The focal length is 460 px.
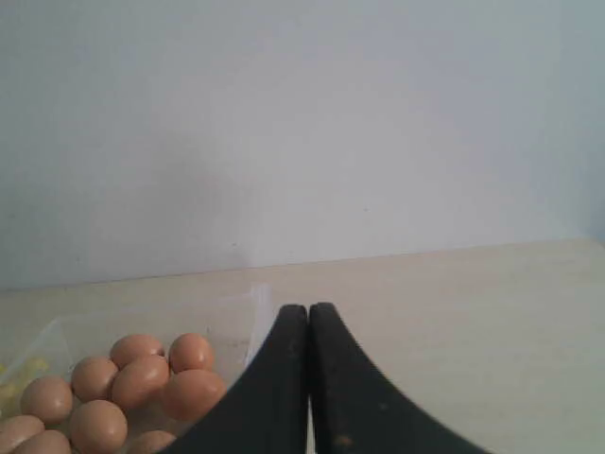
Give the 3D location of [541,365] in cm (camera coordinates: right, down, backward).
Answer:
(23.3, 15.2, -45.7)

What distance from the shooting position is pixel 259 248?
725 mm

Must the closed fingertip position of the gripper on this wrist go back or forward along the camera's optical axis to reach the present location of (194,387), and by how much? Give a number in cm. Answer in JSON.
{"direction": "forward", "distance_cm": 28.2}

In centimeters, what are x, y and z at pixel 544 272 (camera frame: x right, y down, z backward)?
(32.8, 8.6, -63.3)

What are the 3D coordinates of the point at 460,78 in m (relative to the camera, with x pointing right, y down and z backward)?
(0.218, -0.177, -0.641)

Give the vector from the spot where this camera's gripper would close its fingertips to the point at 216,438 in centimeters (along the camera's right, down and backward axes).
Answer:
(-1.3, -0.2, 5.6)

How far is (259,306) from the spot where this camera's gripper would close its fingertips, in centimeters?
40.0

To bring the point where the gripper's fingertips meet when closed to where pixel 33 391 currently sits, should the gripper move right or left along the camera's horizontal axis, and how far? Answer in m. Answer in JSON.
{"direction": "left", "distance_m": 0.244}

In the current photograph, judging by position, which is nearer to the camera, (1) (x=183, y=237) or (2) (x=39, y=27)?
(2) (x=39, y=27)

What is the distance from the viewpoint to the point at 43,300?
0.694 metres

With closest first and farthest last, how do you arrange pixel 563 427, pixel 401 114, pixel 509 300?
pixel 563 427, pixel 509 300, pixel 401 114

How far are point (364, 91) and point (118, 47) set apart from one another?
0.334m

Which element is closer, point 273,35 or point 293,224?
point 273,35

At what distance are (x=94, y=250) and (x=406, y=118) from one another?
1.677 ft

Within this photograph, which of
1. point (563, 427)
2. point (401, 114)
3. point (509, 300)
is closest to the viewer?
point (563, 427)

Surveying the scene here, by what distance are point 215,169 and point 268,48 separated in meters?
0.186

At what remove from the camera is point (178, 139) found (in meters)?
0.666

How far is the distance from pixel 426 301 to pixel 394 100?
0.275 m

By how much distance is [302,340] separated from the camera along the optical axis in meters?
0.096

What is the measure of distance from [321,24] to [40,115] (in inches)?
16.06

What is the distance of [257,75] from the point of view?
0.637 meters

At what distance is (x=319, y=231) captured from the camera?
71.6 cm

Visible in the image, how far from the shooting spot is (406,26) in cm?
61.7

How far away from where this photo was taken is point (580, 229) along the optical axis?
719mm

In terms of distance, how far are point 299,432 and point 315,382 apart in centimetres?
2.9

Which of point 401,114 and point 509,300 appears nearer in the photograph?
point 509,300

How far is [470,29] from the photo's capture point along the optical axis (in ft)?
2.033
